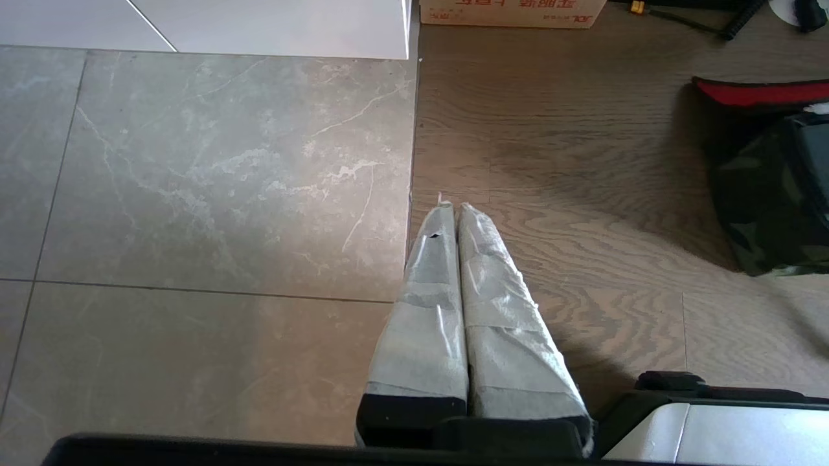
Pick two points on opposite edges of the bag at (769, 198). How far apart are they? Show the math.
Actual size ~ 21.1 cm
Opposite edges: (769, 127), (769, 273)
Size in pixels = 273 - 127 = 146 px
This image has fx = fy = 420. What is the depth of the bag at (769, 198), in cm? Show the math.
Depth = focal length * actual size / size in pixels = 420 * 21.1 / 146 = 60.7 cm
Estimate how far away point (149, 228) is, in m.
0.702
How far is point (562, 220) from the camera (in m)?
0.694
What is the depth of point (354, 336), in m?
0.655
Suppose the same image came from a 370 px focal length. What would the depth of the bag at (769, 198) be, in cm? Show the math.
Depth = focal length * actual size / size in pixels = 370 * 21.1 / 146 = 53.5 cm
